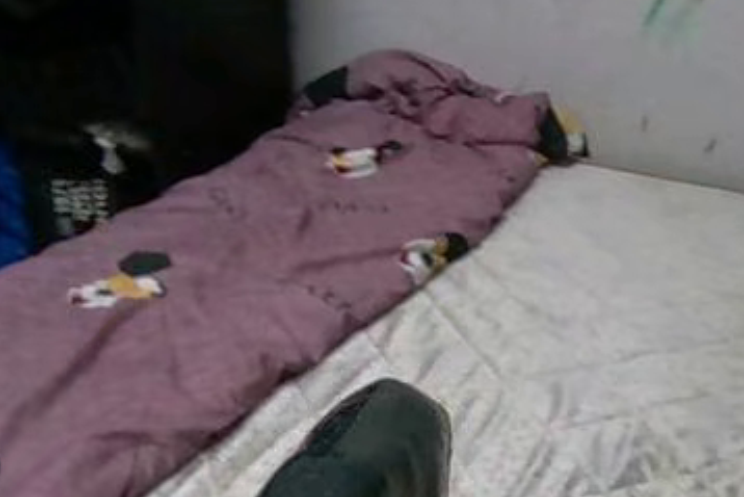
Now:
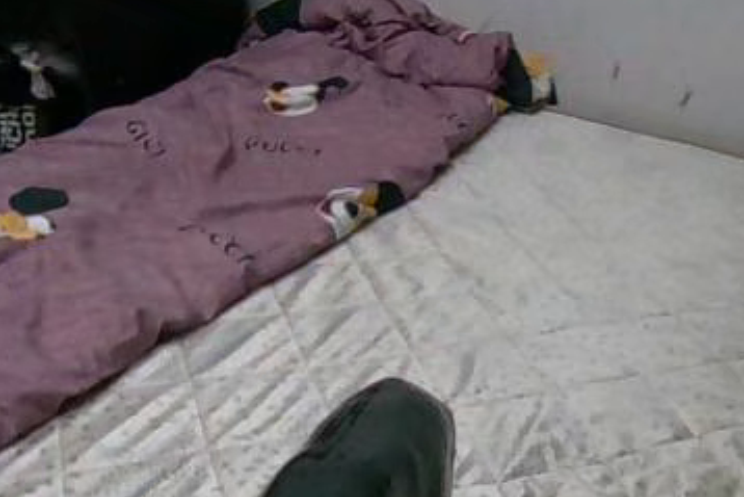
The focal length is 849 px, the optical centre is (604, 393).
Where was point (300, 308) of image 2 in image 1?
[395, 349]
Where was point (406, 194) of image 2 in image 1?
[470, 243]
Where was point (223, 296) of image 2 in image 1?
[327, 340]
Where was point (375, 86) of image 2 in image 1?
[425, 147]
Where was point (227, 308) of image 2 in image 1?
[330, 351]
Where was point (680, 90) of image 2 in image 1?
[705, 138]
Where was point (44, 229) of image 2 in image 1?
[155, 289]
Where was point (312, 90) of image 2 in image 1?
[370, 153]
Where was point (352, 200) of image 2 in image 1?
[426, 251]
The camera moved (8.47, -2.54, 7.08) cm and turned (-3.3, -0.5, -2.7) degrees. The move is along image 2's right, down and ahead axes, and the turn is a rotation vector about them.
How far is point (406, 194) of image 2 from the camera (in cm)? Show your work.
In image 1: (470, 243)
Lens distortion: small
With the camera's turn undone = (470, 243) rotated by (3.3, 0.5, 2.7) degrees = (484, 186)
Shift in x = 484 - 406 = 78 px
Pixels from centre = 484 - 604 = -120 px
Depth = (focal length * move right - pixels from centre * move ahead) / shift = (849 * 8.47 - (-120) * 7.08) / 78 = (7191.03 - (-849.6)) / 78 = 8040.63 / 78 = 103.1 cm
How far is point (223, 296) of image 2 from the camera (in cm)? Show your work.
In image 1: (327, 340)
Lens distortion: small
With the camera's turn undone = (327, 340) rotated by (3.3, 0.5, 2.7) degrees = (338, 278)
Shift in x = 338 - 223 = 115 px
Pixels from centre = 338 - 604 = -266 px
Depth = (focal length * move right - pixels from centre * move ahead) / shift = (849 * 8.47 - (-266) * 7.08) / 115 = (7191.03 - (-1883.28)) / 115 = 9074.31 / 115 = 78.9 cm
